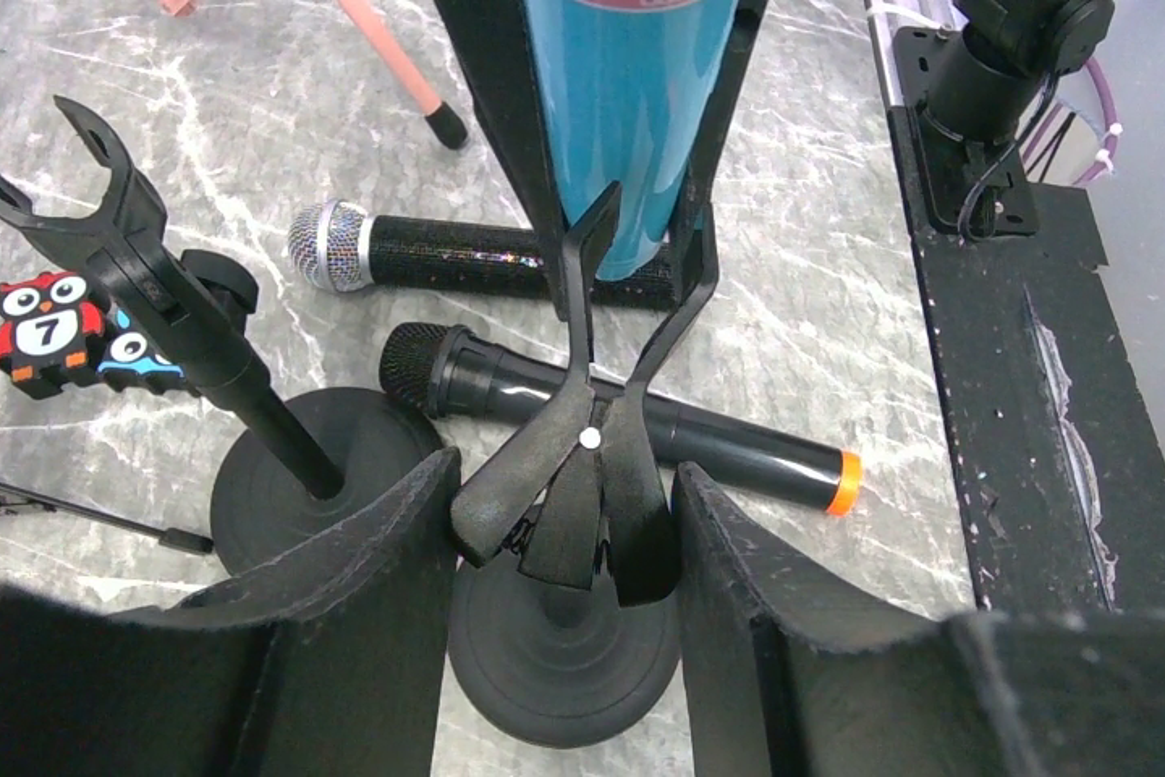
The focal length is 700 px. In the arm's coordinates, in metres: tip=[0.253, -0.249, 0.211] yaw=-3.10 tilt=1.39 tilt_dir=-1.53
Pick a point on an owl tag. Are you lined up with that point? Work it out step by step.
Owl tag: pixel (47, 324)
Going straight down, the gripper lands at: (573, 474)
Error right in the picture ≈ -0.285 m
Error up in the picture ≈ 0.148 m
Picture right, in the arm's axes = (cos(yaw), sin(yaw)) = (cos(-3.10), sin(-3.10)) = (-0.999, -0.042)
Picture up, in the arm's axes = (-sin(yaw), cos(yaw)) = (0.042, -0.999)
Move = error right × picture right + error up × picture up = -0.285 × (-0.999, -0.042) + 0.148 × (0.042, -0.999) = (0.291, -0.136) m
Target = tip + move = (0.253, -0.249) + (0.291, -0.136) = (0.544, -0.385) m
Length of the move = √(0.291² + (-0.136)²) = 0.321 m
Lined up (within 0.02 m)? 0.321 ≥ 0.02, so no
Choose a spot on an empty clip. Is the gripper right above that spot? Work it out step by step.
Empty clip: pixel (130, 242)
Going straight down, the gripper lands at: (573, 474)
Error right in the picture ≈ -0.121 m
Error up in the picture ≈ 0.066 m
Picture right, in the arm's axes = (cos(yaw), sin(yaw)) = (cos(-3.10), sin(-3.10)) = (-0.999, -0.042)
Picture up, in the arm's axes = (-sin(yaw), cos(yaw)) = (0.042, -0.999)
Move = error right × picture right + error up × picture up = -0.121 × (-0.999, -0.042) + 0.066 × (0.042, -0.999) = (0.124, -0.061) m
Target = tip + move = (0.253, -0.249) + (0.124, -0.061) = (0.377, -0.310) m
Length of the move = √(0.124² + (-0.061)²) = 0.138 m
Lined up (within 0.02 m)? 0.138 ≥ 0.02, so no
